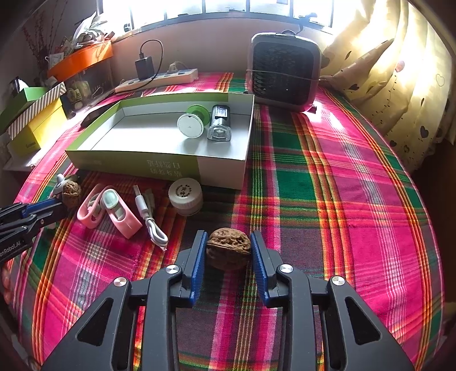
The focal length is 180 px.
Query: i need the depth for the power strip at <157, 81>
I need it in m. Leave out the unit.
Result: 0.380
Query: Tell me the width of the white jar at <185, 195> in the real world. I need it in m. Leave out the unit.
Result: 0.025
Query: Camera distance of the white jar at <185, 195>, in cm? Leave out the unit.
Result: 13.2
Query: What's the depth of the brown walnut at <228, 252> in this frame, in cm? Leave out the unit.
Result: 10.6
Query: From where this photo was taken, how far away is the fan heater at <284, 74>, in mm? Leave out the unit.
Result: 213
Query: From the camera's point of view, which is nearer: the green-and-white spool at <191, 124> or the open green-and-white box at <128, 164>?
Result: open green-and-white box
